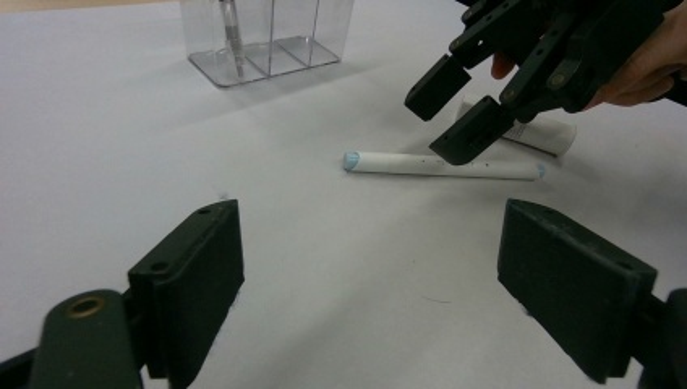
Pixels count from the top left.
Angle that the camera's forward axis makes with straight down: 46°
